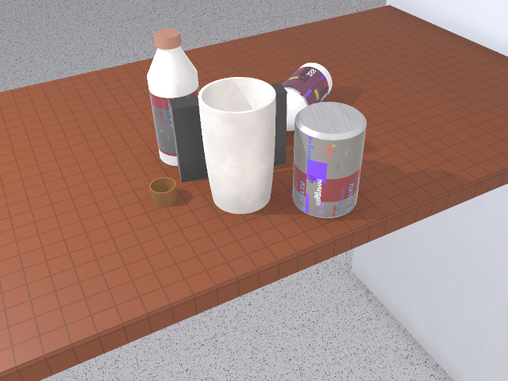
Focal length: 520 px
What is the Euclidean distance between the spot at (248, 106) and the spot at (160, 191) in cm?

approximately 15 cm

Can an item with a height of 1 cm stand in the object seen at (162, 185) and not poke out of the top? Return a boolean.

true

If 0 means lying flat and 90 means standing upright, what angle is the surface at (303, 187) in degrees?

approximately 90°

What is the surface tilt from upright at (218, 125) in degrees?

approximately 0°

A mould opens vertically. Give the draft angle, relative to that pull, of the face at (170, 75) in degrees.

approximately 28°

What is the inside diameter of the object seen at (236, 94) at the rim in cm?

approximately 7 cm

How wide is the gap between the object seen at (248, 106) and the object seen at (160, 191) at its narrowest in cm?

approximately 4 cm

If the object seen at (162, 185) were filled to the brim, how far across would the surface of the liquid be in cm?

approximately 3 cm

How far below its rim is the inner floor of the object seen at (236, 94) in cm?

approximately 13 cm

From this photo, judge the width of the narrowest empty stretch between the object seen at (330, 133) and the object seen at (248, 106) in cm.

approximately 2 cm

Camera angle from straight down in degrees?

approximately 52°

